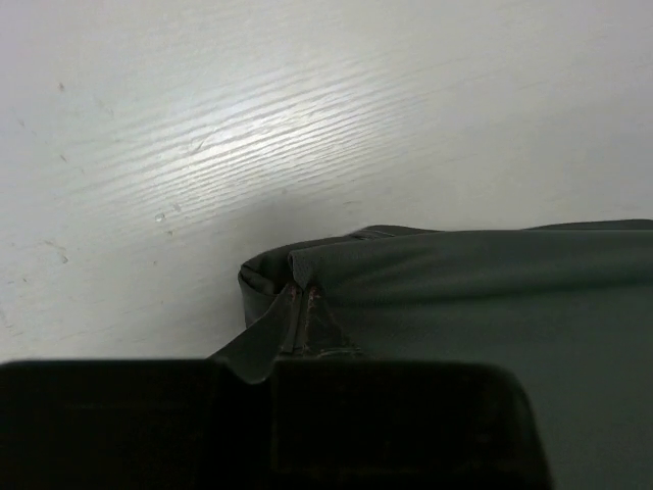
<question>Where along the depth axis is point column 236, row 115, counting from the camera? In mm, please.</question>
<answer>164</answer>
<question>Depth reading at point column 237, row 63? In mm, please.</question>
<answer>161</answer>
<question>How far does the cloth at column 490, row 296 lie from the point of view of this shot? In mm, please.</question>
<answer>189</answer>
